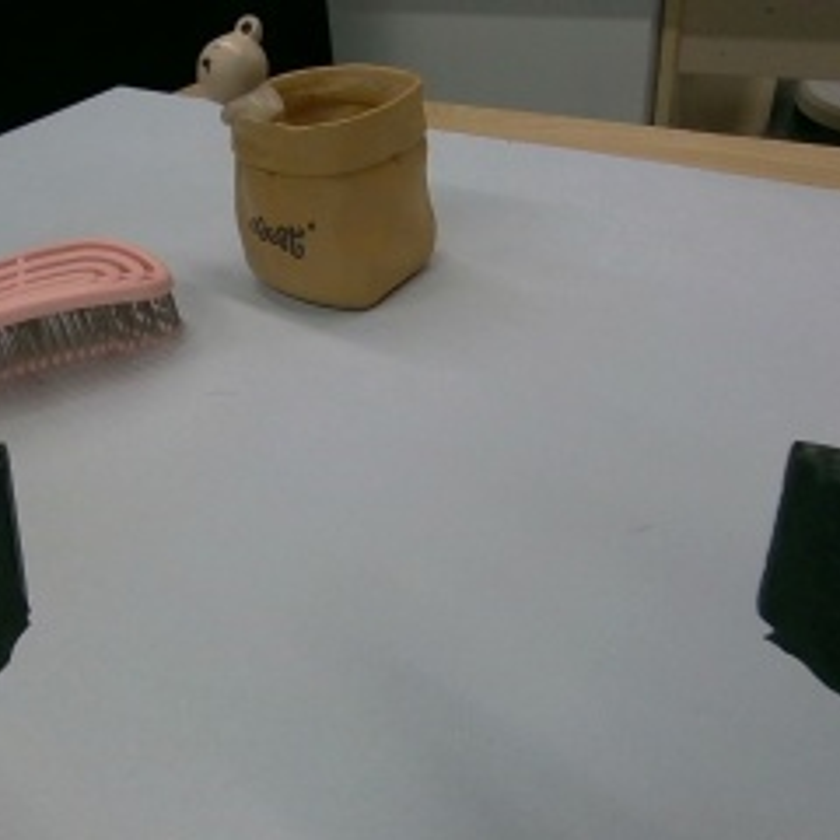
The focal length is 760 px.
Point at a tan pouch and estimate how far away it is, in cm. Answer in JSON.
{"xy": [334, 218], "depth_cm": 28.5}
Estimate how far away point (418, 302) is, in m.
0.31
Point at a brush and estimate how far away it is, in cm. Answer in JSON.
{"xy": [61, 306], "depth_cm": 29.2}
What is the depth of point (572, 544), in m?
0.20
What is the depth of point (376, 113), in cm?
26.6
